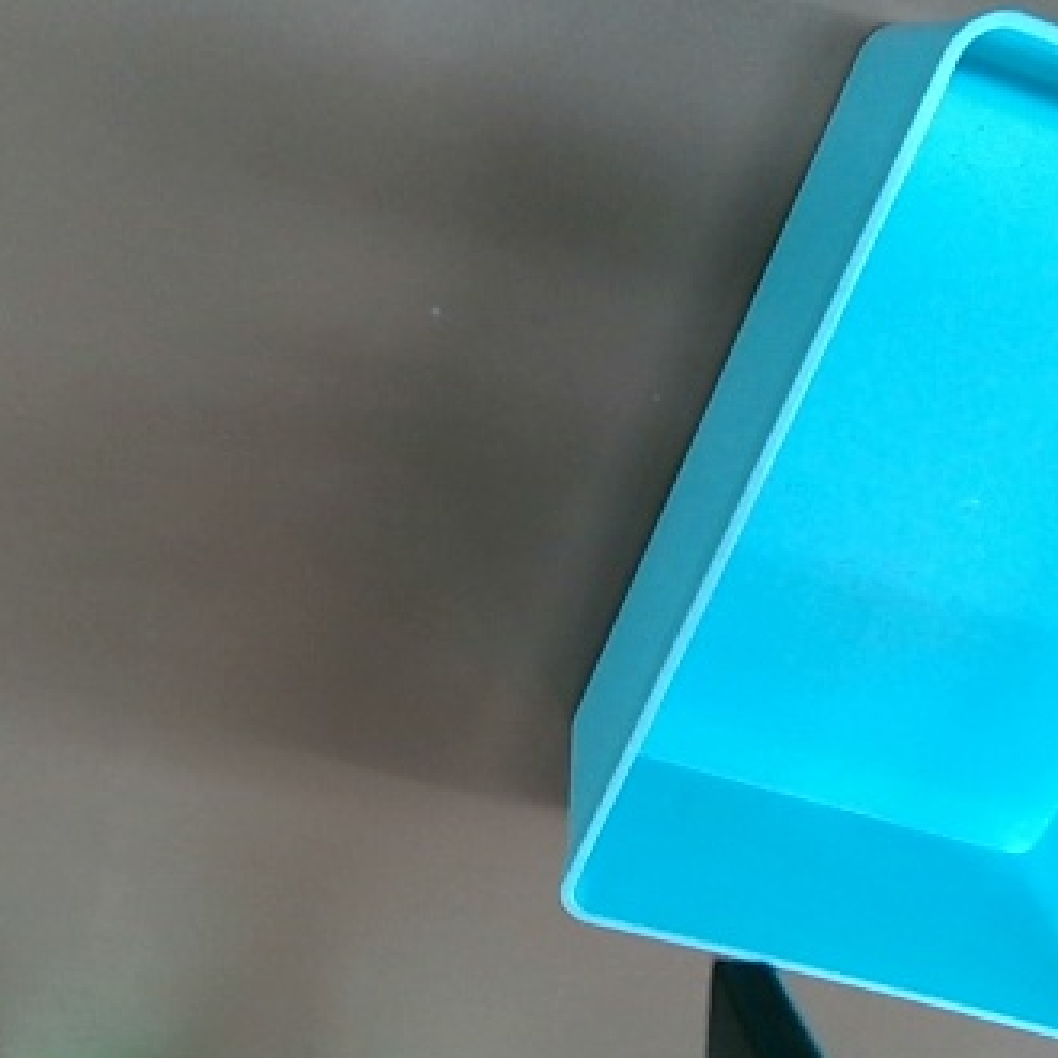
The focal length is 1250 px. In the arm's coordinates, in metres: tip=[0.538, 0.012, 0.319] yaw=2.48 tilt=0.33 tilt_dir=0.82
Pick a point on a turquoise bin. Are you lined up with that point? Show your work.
Turquoise bin: pixel (1040, 601)
Going straight down, the gripper lands at: (423, 329)
Error right in the image ≈ 0.246 m
Error up in the image ≈ -0.113 m
Image right, in the arm's axes = (cos(yaw), sin(yaw)) = (cos(2.48), sin(2.48)) = (-0.789, 0.614)
Image up, in the arm's axes = (-sin(yaw), cos(yaw)) = (-0.614, -0.789)
Move = error right · image right + error up · image up = 0.246 · (-0.789, 0.614) + (-0.113) · (-0.614, -0.789) = (-0.125, 0.240) m
Goal = tip + move = (0.538, 0.012) + (-0.125, 0.240) = (0.413, 0.252) m
Distance to move = √((-0.125)² + 0.240²) = 0.271 m
Lined up (within 0.02 m)? 0.271 ≥ 0.02, so no
